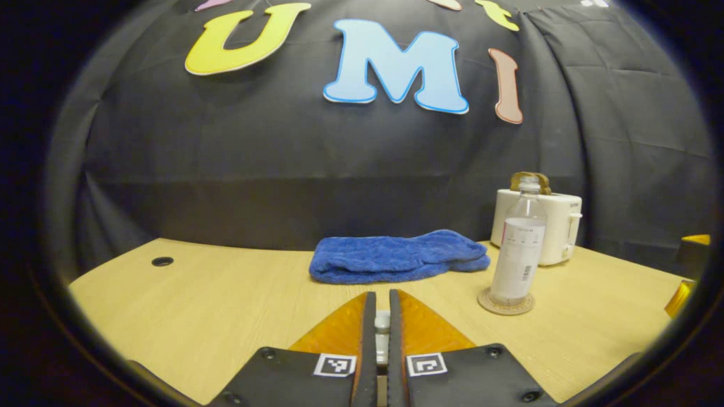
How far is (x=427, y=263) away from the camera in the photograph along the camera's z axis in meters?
0.393

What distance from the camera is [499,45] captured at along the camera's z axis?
1.690 feet

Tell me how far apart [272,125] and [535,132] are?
0.808 meters

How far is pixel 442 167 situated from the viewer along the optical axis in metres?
0.526

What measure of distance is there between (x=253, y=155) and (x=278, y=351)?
489mm

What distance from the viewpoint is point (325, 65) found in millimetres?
452

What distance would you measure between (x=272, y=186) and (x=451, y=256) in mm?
414

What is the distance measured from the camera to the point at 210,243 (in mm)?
484

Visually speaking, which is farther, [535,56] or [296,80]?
[535,56]

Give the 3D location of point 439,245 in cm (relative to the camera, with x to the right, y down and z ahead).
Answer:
(16.9, 10.6, 46.9)

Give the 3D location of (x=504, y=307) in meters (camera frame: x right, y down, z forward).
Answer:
(0.198, 0.172, 0.243)

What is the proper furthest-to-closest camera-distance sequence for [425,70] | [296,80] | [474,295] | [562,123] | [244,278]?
[562,123]
[425,70]
[296,80]
[244,278]
[474,295]

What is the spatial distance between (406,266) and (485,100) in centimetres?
57.0

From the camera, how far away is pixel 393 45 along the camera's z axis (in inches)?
18.52

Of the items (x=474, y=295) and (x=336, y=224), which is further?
(x=336, y=224)

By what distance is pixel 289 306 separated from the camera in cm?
27.7

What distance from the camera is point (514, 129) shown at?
1.810ft

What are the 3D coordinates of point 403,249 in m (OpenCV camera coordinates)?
(0.083, 0.107, 0.446)

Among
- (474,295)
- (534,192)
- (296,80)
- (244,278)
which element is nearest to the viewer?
(534,192)

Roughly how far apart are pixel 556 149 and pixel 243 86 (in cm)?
100.4

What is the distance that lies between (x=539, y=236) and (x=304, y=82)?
22.49 inches

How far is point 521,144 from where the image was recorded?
1.843 feet
